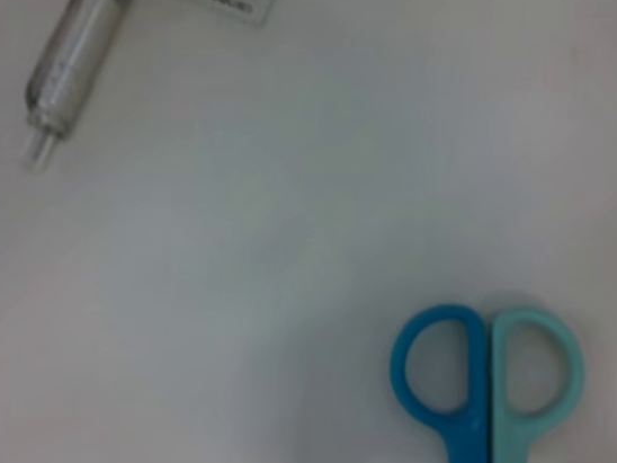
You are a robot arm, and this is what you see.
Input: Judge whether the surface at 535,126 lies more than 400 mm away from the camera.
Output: no
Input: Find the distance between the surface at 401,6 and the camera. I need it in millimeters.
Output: 203
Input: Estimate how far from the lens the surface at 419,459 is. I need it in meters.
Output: 0.188
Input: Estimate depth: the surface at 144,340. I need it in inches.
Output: 7.6
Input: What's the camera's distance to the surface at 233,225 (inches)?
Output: 7.7
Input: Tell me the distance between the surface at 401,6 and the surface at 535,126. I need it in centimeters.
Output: 5.3
